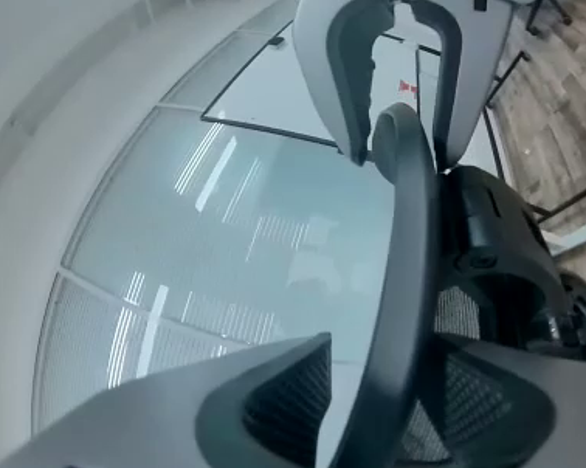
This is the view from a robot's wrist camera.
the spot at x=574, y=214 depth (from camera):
22 in
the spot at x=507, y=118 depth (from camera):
44 in
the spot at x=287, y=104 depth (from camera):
36 in
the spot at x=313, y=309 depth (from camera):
36 in
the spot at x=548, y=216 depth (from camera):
27 in
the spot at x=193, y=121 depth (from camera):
52 in
